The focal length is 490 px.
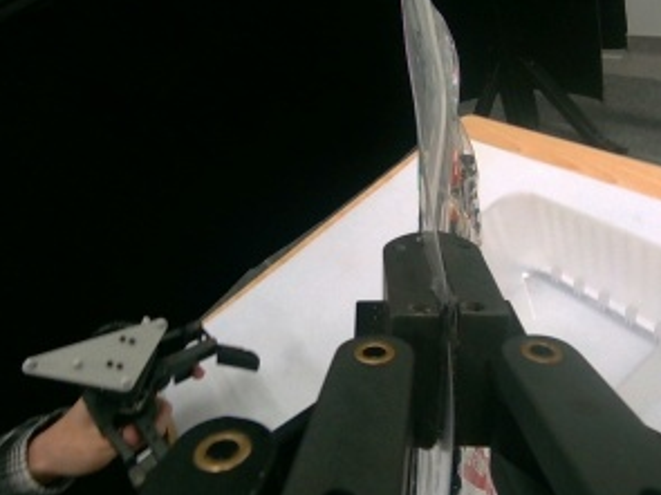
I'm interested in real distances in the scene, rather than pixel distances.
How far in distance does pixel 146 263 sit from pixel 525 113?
4.180ft

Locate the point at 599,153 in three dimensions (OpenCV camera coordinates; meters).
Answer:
(0.320, -0.112, 0.547)

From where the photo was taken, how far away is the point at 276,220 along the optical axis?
1519mm

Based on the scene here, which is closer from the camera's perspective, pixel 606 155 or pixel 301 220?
pixel 606 155

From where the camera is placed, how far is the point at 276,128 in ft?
4.535

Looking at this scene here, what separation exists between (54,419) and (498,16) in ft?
4.733

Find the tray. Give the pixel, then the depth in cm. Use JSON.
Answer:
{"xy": [650, 303], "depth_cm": 33.9}

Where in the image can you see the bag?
(431, 122)

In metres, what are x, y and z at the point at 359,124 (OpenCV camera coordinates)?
(0.093, -0.382, 1.509)

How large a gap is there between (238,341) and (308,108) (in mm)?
975

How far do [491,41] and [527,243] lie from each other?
4.096ft

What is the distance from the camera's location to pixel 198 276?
1.473 metres

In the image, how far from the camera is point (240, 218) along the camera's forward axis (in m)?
1.451

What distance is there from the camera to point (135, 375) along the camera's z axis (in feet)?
1.261

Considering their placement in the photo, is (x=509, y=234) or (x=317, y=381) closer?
(x=509, y=234)

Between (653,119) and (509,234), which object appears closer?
(509,234)

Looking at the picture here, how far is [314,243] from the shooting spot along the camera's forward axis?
63.8cm

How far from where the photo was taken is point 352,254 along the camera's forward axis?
588 millimetres

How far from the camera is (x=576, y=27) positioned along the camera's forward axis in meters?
1.267
